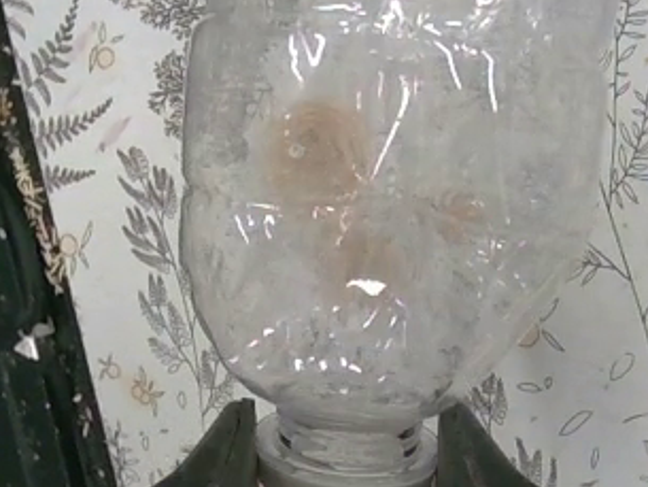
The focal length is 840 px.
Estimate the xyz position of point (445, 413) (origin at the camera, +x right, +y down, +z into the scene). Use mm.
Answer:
(19, 27, 129)

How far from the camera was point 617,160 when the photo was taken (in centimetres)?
27.4

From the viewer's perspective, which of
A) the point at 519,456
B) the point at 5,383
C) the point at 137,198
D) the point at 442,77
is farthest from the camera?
the point at 5,383

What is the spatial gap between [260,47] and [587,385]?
0.202m

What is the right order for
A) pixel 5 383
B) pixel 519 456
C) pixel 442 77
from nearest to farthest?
1. pixel 442 77
2. pixel 519 456
3. pixel 5 383

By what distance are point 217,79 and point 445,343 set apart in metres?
0.049

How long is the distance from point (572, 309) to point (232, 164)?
0.622 ft

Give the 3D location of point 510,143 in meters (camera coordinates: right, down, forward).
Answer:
(0.025, -0.013, 0.113)

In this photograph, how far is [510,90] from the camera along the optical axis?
112mm

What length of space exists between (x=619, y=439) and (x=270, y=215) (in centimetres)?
20.1

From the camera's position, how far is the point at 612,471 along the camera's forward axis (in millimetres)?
273

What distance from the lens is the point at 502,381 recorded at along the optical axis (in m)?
0.283

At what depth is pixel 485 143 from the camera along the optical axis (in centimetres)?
11.2

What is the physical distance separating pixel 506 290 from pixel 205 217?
4.4cm

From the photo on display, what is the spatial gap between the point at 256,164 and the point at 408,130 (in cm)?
2.1

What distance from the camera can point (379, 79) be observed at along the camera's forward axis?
4.35 inches

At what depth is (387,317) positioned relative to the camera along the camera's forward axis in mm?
116

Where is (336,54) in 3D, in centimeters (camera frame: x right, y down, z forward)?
(0.2, -2.4, 11.1)

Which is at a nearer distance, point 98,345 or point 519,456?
point 519,456

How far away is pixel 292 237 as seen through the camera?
0.381 feet

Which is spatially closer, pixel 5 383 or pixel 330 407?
pixel 330 407

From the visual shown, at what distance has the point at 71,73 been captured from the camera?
0.331 m

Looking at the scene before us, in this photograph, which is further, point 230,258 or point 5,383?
point 5,383
